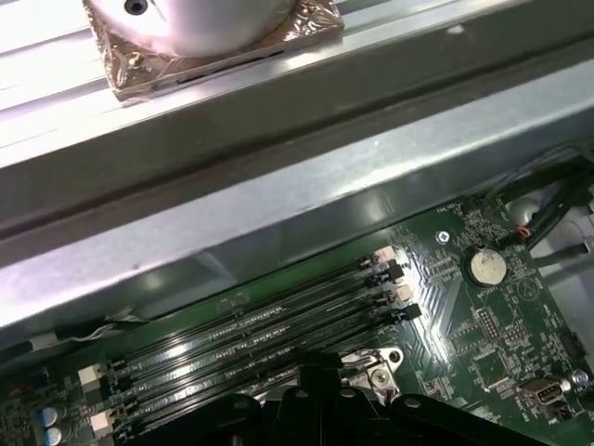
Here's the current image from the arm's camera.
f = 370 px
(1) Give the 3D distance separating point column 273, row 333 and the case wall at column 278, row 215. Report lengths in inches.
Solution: 6 inches
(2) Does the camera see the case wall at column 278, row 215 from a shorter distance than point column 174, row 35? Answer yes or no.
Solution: yes
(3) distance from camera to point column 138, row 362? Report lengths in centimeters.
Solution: 18 centimeters
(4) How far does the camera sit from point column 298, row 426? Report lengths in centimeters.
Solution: 9 centimeters
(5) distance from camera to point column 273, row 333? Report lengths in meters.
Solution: 0.19 meters
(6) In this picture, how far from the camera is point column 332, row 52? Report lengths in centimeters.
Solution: 26 centimeters
